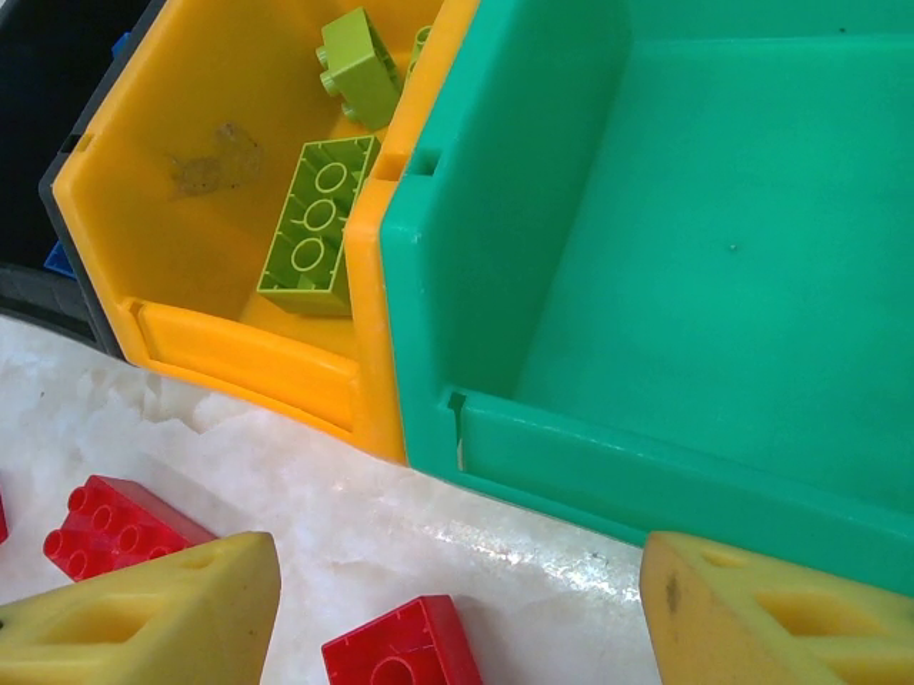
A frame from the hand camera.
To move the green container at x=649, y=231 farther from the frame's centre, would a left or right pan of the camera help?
Left

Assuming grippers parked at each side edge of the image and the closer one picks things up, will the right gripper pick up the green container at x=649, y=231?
Yes

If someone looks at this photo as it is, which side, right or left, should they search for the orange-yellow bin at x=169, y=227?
Left

